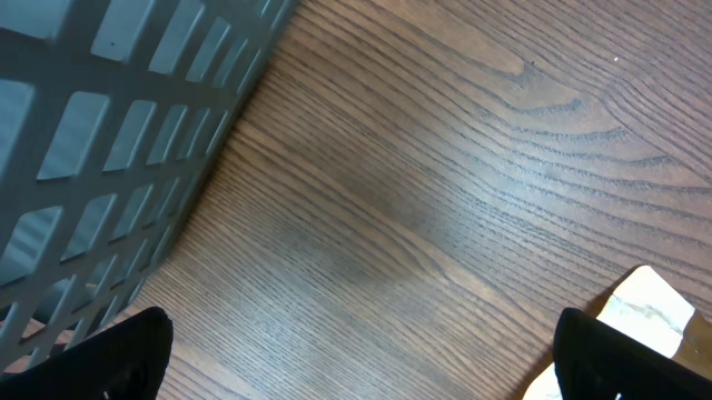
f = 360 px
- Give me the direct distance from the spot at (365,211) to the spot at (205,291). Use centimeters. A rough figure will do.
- 13 centimeters
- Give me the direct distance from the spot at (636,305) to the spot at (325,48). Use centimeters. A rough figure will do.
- 25 centimeters
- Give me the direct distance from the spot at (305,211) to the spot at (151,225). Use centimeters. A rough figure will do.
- 9 centimeters
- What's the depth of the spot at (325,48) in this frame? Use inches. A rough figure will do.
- 9 inches
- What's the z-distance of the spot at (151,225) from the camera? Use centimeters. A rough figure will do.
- 17 centimeters
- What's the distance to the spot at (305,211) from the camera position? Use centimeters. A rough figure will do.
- 24 centimeters
